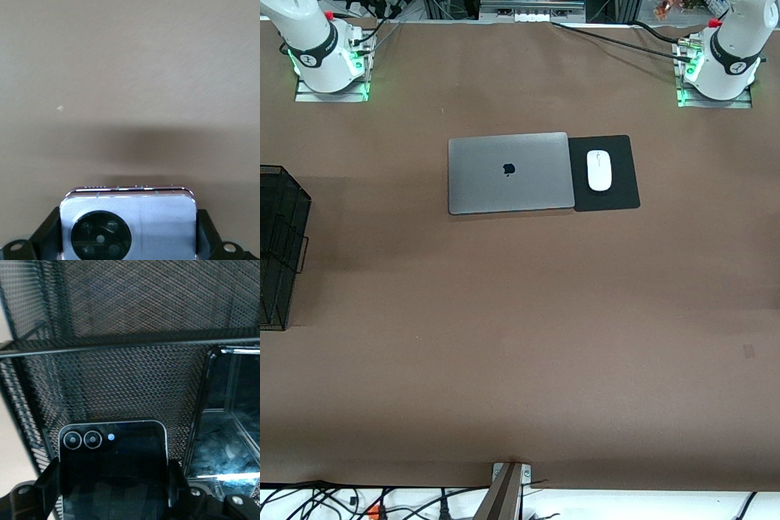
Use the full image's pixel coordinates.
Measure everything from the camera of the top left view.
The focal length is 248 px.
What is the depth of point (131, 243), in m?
0.137
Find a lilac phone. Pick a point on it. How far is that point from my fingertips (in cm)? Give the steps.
Where the fingertips would meet: pixel (130, 216), depth ≈ 16.4 cm
Lilac phone: pixel (130, 235), depth ≈ 13.5 cm
Forward = object depth - fingertip depth = 13.5 - 16.4 = -2.9 cm
Right of the fingertips ≈ 0.1 cm
Down from the fingertips ≈ -0.1 cm
Distance = √(forward² + right² + down²) = √((-2.9)² + 0.1² + (-0.1)²) = 2.9 cm
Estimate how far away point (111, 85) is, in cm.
19.9
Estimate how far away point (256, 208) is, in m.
0.193
